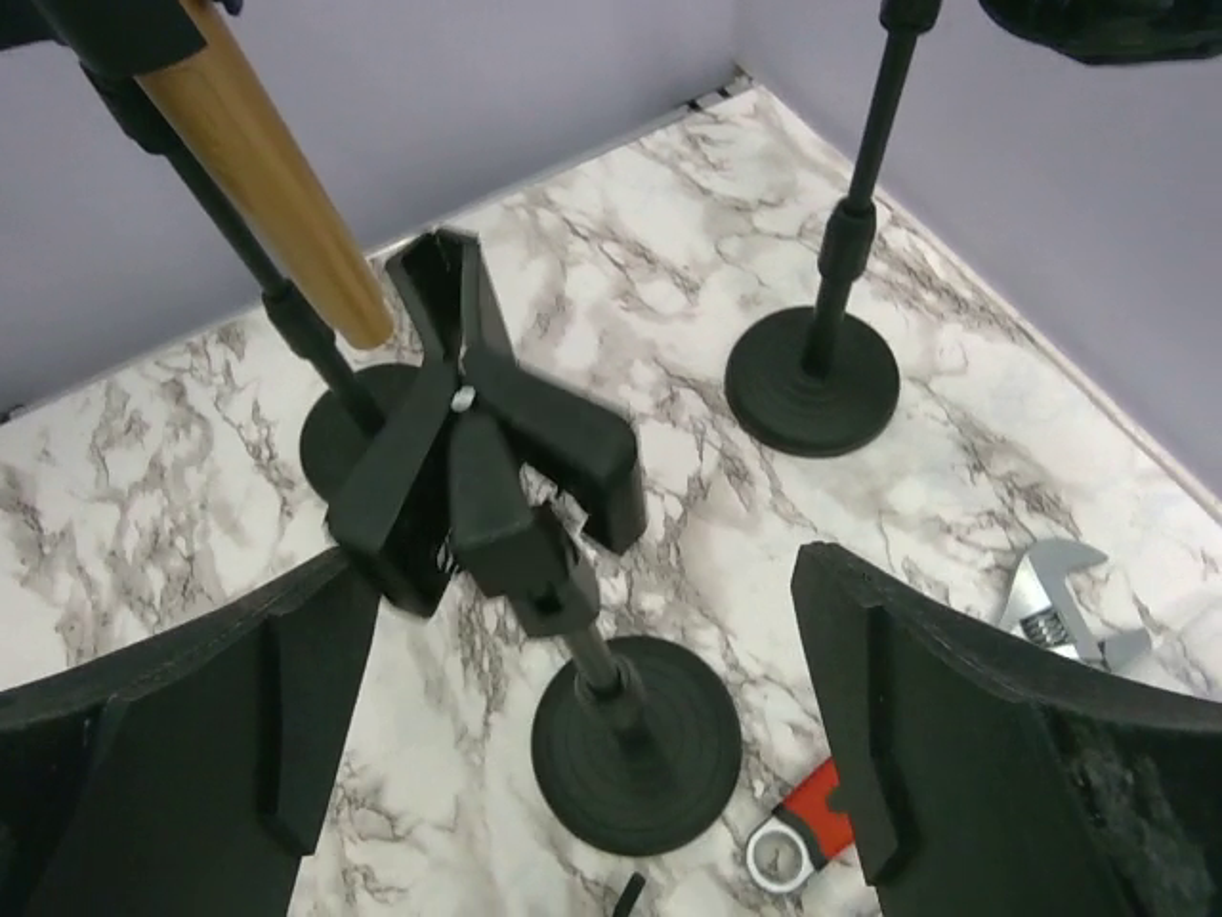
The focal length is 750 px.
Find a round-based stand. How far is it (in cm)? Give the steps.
Location: (642, 797)
Endpoints: (544, 796), (730, 699)
Apparent size = sqrt((730 - 544)**2 + (796 - 699)**2) = 210 px
Physical size ~ 10.7 cm
Depth = focal length * physical size / apparent size = 750 * 10.7 / 210 = 38.2 cm
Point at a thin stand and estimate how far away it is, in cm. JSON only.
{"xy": [812, 373], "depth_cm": 46.9}
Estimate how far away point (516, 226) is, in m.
0.580
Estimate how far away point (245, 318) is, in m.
0.563
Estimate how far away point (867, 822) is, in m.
0.110
